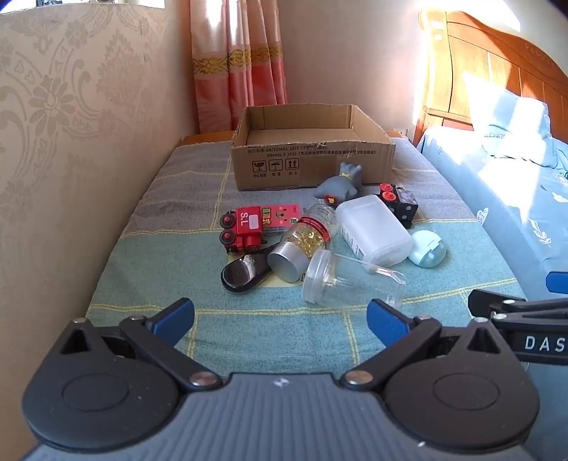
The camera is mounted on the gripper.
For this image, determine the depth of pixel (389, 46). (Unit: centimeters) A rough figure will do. ~93 centimeters
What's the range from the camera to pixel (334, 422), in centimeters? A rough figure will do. ~4 centimeters
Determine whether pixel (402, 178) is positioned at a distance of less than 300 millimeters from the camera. nope
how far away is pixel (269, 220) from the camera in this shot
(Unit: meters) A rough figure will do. ~0.35 meters
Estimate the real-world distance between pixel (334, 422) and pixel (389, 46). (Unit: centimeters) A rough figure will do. ~139 centimeters
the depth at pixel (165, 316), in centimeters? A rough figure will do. ~10 centimeters
